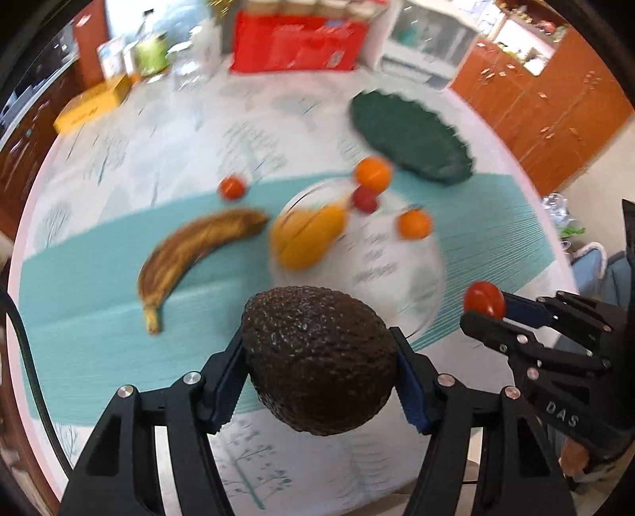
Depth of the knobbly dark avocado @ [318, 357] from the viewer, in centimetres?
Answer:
7.6 centimetres
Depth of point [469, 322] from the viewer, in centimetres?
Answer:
13.3 centimetres
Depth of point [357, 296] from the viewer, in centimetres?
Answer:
23.8 centimetres
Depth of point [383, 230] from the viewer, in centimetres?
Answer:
27.4 centimetres
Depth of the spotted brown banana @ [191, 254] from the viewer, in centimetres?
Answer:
19.5 centimetres
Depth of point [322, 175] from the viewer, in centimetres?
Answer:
28.7 centimetres
